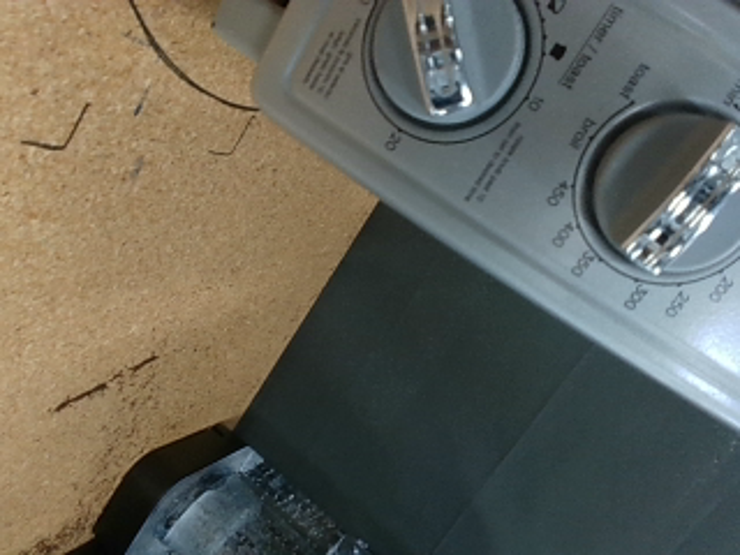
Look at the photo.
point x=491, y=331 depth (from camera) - 522 millimetres.
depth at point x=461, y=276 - 528 millimetres.
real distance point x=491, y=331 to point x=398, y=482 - 144 millimetres.
